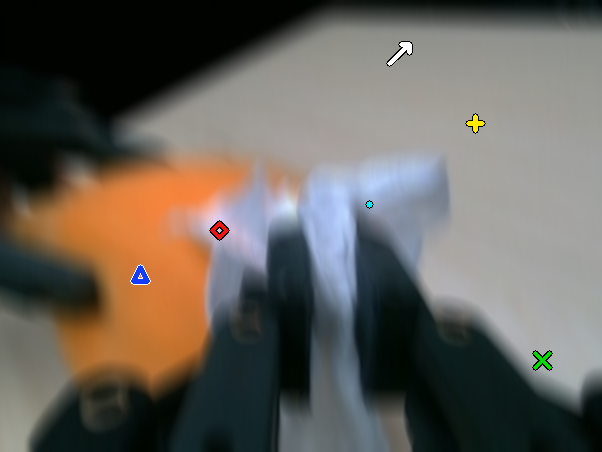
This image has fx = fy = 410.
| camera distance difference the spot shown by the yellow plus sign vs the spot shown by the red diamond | 225mm |
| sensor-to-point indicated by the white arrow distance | 479mm |
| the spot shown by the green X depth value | 177mm |
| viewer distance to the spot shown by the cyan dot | 99mm |
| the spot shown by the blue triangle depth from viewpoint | 105mm |
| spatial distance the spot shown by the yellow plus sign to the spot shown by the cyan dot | 264mm |
